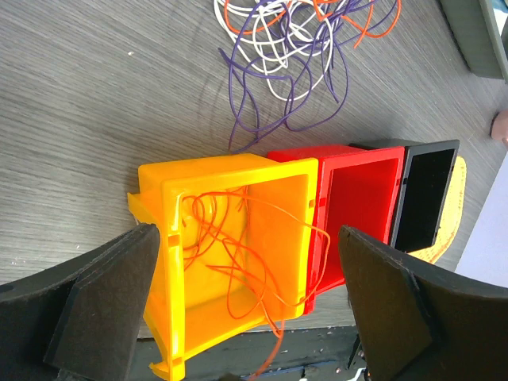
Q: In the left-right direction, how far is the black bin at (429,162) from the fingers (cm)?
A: right by 22.4 centimetres
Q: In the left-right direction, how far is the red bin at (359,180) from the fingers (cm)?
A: right by 11.8 centimetres
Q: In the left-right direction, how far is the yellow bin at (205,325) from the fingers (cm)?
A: left by 4.2 centimetres
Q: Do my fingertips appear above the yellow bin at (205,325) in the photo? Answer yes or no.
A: yes
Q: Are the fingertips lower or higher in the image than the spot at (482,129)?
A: lower
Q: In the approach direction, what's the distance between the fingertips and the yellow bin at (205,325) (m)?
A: approx. 0.007 metres
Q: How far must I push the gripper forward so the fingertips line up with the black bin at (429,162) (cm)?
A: approx. 19.3 centimetres
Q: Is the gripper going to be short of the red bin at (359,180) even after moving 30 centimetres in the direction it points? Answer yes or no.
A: no
